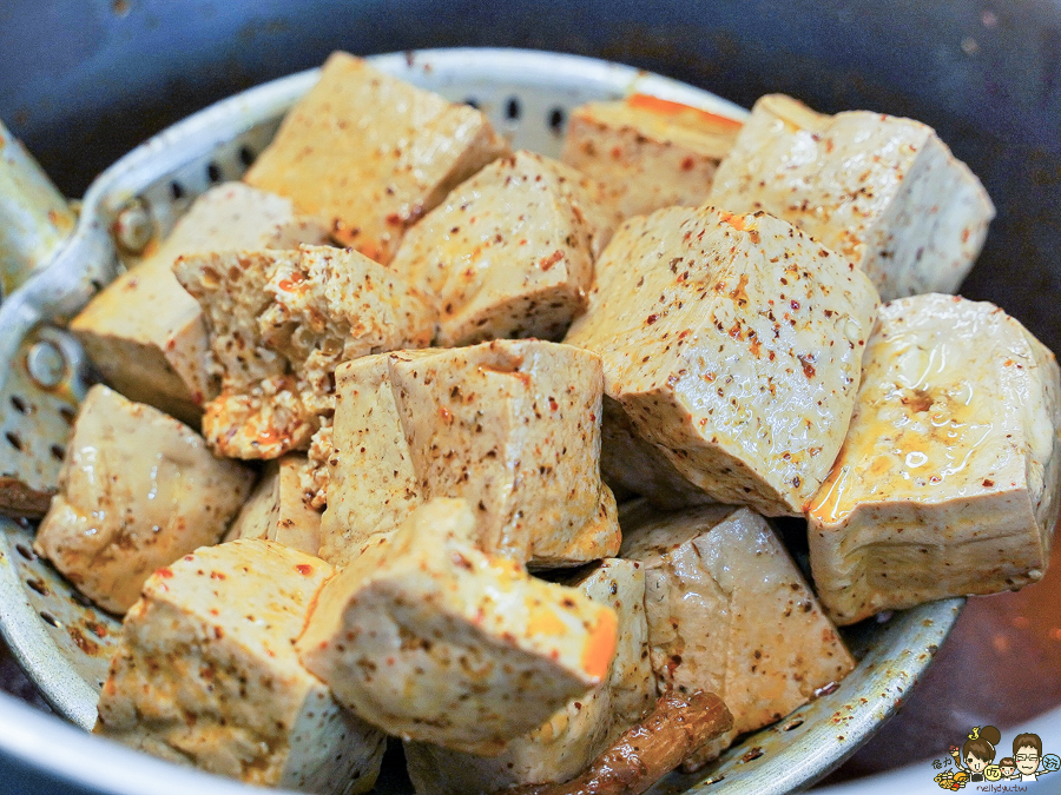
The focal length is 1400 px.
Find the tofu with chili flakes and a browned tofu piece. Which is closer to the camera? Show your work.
Tofu with chili flakes: at (453, 637), depth ~ 18.5 cm
Browned tofu piece: at (730, 353), depth ~ 21.6 cm
Compare the depths: 18.5 < 21.6
Answer: tofu with chili flakes
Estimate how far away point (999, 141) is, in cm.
26.6
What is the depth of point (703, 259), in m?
0.227
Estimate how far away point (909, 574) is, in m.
0.230
